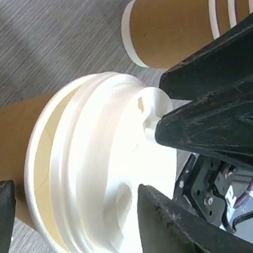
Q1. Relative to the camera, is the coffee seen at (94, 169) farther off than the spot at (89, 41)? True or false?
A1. False

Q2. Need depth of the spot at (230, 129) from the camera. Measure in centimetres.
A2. I'd estimate 14.8 centimetres.

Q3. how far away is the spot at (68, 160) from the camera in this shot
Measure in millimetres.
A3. 130 millimetres.

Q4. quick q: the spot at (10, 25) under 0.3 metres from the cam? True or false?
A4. True

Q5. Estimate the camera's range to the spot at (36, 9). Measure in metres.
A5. Estimated at 0.238 metres.

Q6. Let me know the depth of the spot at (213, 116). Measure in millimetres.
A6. Around 144 millimetres.

